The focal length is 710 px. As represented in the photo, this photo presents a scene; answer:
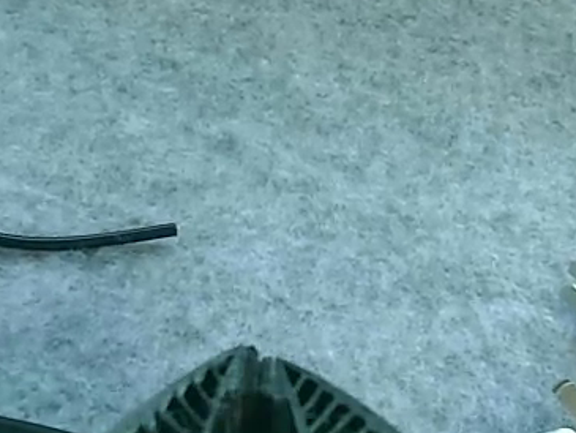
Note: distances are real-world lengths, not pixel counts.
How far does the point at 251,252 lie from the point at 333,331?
3.4 cm

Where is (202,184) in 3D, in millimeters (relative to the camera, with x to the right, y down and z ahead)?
(-26, -10, 222)

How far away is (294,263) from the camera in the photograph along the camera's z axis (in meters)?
0.21

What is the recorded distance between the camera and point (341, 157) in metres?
0.24

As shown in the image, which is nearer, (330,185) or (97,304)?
(97,304)

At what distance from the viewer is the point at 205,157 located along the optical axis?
0.23 metres

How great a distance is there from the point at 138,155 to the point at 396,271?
0.09m

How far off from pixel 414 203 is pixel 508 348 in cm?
5.6

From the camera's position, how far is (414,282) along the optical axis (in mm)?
219

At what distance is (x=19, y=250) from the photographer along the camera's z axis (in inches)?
7.75

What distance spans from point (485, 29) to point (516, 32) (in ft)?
0.05

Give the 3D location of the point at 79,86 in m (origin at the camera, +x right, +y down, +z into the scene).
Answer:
(-0.066, -0.041, 0.232)

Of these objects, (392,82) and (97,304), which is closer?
(97,304)

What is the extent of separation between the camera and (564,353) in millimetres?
216

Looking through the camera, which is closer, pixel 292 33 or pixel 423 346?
pixel 423 346

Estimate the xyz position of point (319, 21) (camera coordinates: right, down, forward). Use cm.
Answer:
(1.2, -7.4, 27.5)

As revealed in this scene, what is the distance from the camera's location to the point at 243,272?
0.682 feet

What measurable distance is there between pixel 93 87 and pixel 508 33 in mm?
170

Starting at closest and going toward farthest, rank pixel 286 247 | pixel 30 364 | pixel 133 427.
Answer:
pixel 133 427
pixel 30 364
pixel 286 247

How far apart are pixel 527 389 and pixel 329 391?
0.12m

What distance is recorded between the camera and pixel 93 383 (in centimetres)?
18.1

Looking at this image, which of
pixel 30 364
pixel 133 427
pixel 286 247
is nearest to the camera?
pixel 133 427

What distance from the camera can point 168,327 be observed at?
0.635 ft
